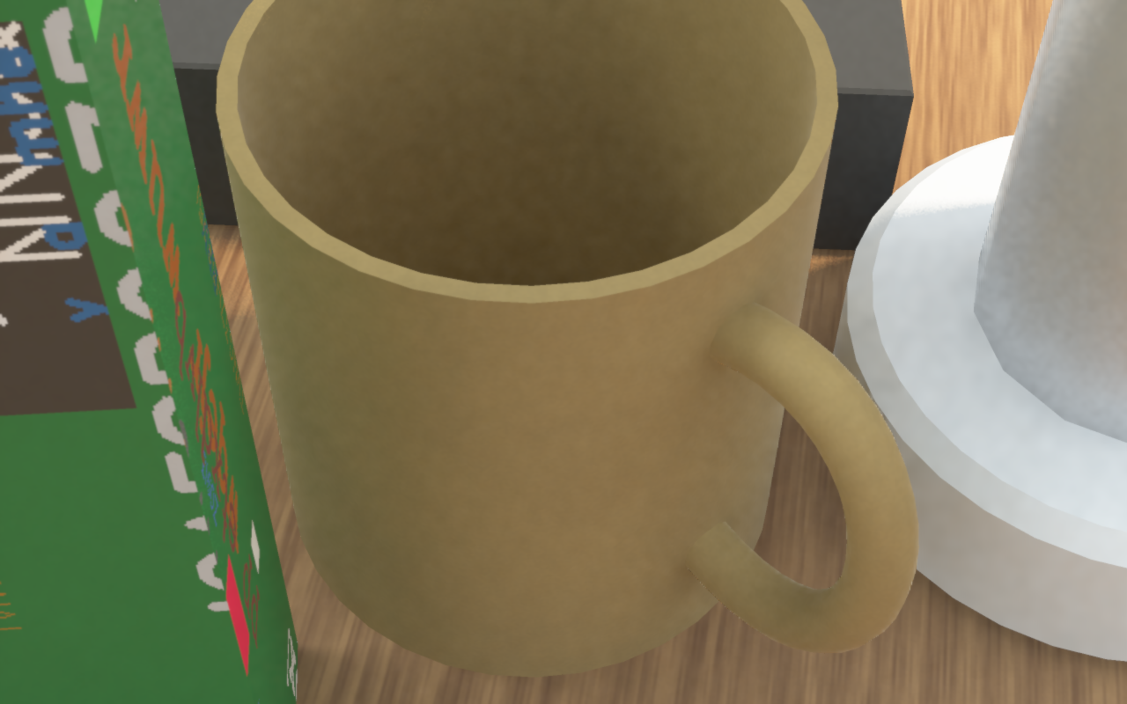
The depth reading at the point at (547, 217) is 327 mm.
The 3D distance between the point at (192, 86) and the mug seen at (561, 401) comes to 134 mm.
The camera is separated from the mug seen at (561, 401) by 233 mm.
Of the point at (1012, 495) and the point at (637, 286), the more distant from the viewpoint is the point at (1012, 495).
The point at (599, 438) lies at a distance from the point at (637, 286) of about 31 mm.
